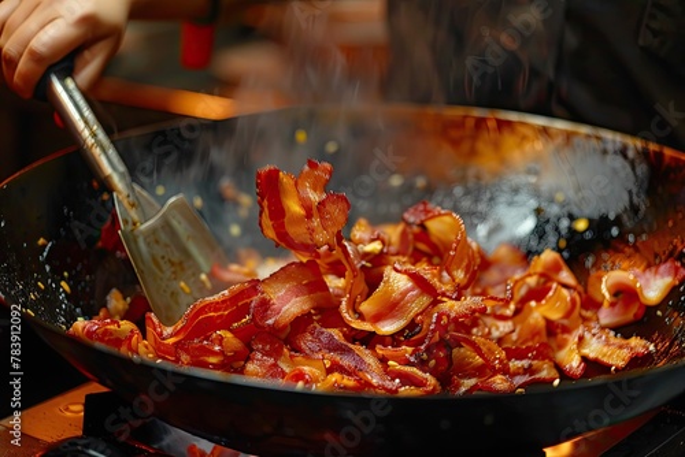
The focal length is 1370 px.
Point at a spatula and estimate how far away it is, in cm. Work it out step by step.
Pixel: (141, 218)
Opposite edges: (48, 70), (199, 297)
Span in the image = sqrt((199 - 48)^2 + (297 - 70)^2) = 273 px
Real span: about 15.1 cm
Distance = focal length * real span / span in the image = 1370 * 15.1 / 273 = 75.8 cm
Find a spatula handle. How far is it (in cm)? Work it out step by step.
Pixel: (91, 137)
Opposite edges: (50, 69), (141, 222)
Span in the image = sqrt((141 - 50)^2 + (222 - 69)^2) = 178 px
Real span: about 9.9 cm
Distance = focal length * real span / span in the image = 1370 * 9.9 / 178 = 76.2 cm
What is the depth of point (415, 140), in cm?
89.2
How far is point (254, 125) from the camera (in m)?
0.873
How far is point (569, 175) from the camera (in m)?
0.857
